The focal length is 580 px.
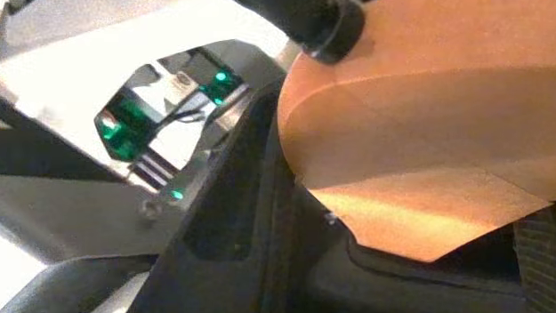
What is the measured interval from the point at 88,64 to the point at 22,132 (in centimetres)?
29.9

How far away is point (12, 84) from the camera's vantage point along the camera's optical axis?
26.51 inches

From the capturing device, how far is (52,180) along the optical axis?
0.252 metres

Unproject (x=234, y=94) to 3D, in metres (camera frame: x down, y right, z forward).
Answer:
(-0.060, -0.041, 0.562)

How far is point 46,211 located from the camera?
0.242 m

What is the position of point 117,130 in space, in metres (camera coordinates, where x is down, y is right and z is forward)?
(-0.030, -0.175, 0.666)

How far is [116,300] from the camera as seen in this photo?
0.861 feet

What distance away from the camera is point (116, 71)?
0.521 metres

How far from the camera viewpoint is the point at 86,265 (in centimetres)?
24.7

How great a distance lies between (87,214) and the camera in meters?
0.254

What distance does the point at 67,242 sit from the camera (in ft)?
0.791

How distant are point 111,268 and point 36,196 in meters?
0.042

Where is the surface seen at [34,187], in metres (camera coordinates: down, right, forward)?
(0.012, -0.096, 0.244)

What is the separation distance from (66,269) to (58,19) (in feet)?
1.158

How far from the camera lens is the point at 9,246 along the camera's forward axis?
23.5 centimetres
